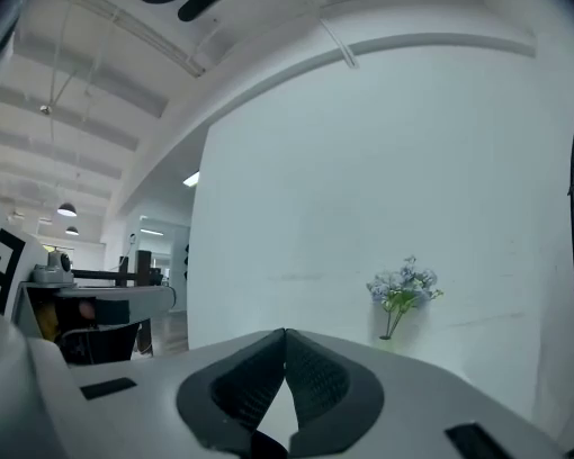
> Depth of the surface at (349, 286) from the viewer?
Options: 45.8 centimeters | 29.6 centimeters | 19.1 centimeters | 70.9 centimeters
45.8 centimeters
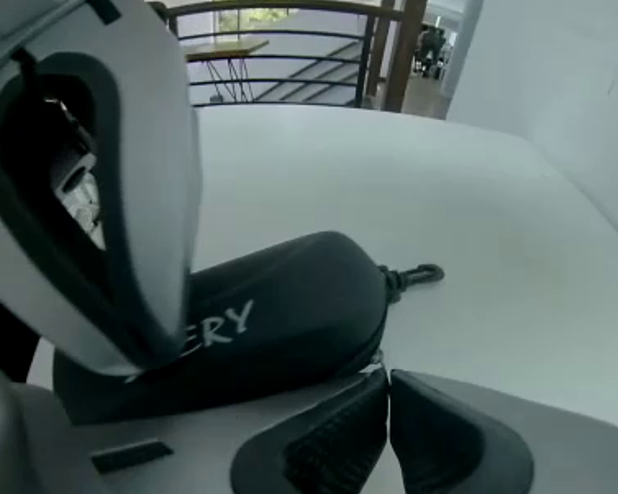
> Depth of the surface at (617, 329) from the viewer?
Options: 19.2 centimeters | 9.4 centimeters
9.4 centimeters
